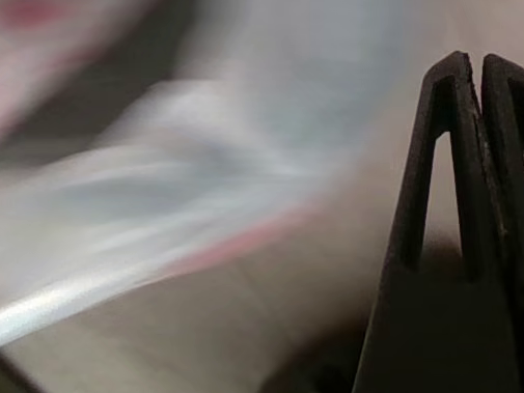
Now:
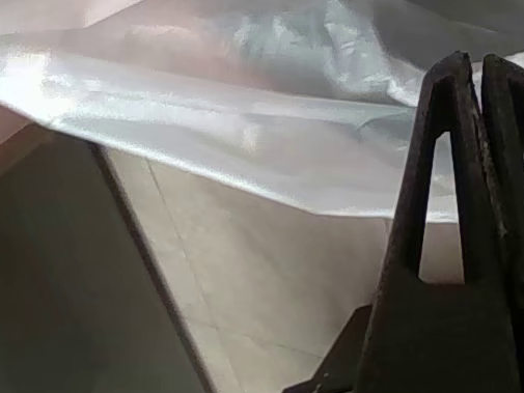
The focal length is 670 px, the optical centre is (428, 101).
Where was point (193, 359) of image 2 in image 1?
out of view
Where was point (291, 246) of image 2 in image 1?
[180, 349]
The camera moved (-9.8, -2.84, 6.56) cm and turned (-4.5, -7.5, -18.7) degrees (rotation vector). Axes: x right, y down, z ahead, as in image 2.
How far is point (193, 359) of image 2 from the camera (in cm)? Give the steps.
Same point in image 1: out of view, so can't triangulate
Depth ≈ 103.6 cm
